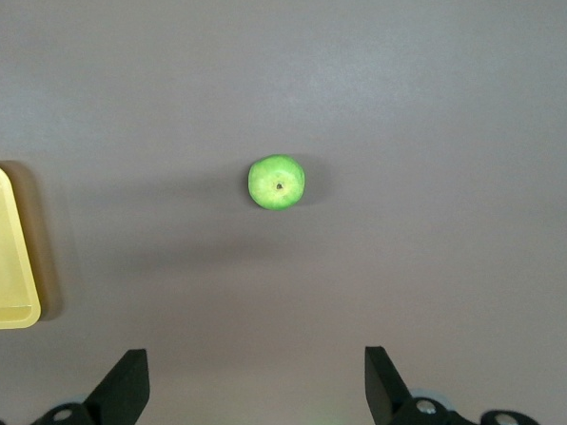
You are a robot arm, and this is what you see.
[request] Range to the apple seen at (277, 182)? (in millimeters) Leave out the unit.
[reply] 482
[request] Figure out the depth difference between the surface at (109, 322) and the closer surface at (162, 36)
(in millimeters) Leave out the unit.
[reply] 104
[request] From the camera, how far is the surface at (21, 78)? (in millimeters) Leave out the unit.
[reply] 513
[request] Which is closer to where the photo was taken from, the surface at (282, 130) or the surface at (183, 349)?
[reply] surface at (282, 130)
